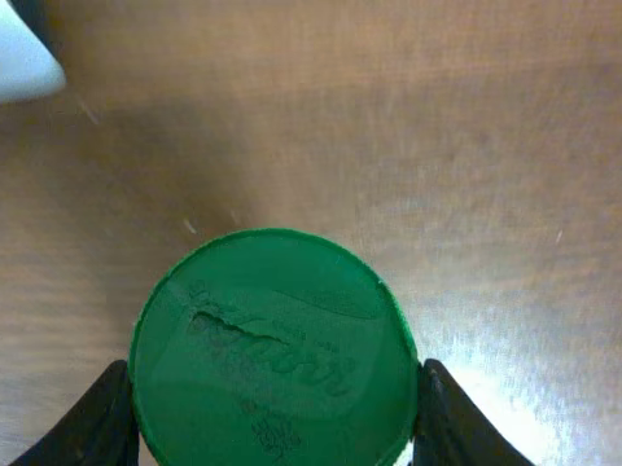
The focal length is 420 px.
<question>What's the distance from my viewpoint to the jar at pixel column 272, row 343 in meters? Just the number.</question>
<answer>0.089</answer>
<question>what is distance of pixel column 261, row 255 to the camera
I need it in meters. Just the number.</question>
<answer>0.096</answer>
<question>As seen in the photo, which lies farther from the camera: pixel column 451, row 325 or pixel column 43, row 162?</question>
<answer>pixel column 451, row 325</answer>
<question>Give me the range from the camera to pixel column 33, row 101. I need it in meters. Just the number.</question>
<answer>0.154</answer>
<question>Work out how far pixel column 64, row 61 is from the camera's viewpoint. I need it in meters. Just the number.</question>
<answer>0.155</answer>
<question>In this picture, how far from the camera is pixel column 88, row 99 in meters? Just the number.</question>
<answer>0.157</answer>
